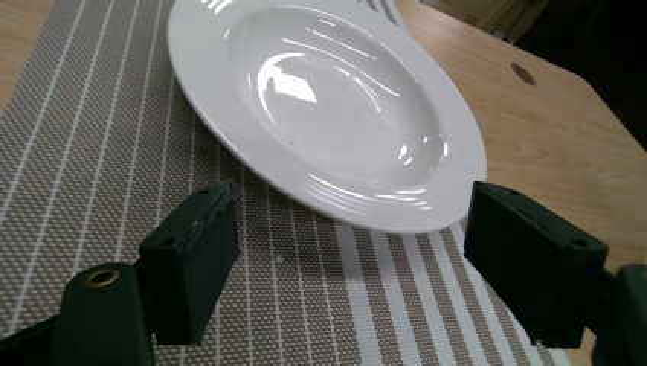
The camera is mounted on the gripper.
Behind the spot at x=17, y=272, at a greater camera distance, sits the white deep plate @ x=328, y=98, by one hundred twenty-seven millimetres.
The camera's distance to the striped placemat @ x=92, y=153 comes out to one hundred forty-six millimetres.
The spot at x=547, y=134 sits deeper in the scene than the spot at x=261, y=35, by one hundred eighty millimetres.
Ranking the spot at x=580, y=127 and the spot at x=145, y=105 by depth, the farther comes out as the spot at x=580, y=127.
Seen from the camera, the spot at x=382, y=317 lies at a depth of one hundred sixty-five millimetres.
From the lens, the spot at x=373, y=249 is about one hundred eighty-six millimetres away.
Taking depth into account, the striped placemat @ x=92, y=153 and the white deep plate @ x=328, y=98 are one hundred fifty millimetres apart.
